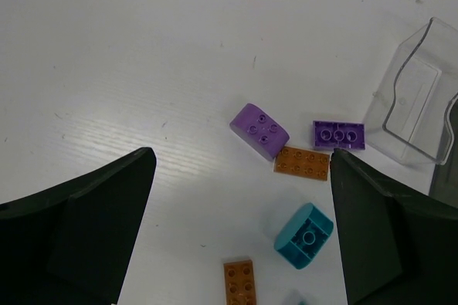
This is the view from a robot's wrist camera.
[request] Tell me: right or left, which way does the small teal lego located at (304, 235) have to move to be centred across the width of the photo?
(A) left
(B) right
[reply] A
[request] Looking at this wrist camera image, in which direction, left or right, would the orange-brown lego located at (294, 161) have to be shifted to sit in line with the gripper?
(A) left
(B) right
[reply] A
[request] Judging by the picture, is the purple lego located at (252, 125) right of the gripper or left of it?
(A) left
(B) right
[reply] B
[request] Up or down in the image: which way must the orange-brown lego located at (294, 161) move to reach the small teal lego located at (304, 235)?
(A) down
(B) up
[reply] A
